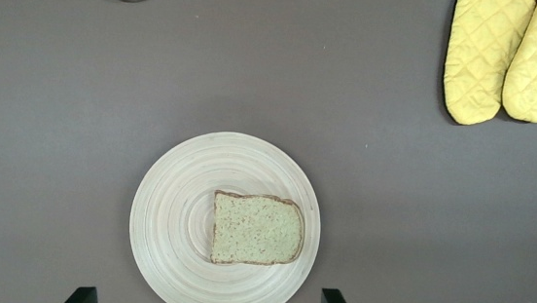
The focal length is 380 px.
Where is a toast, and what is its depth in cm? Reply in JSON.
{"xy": [257, 228], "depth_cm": 59.9}
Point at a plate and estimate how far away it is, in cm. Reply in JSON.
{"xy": [171, 222], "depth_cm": 61.7}
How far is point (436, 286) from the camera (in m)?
0.64
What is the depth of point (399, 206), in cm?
63.7
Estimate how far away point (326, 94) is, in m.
0.64
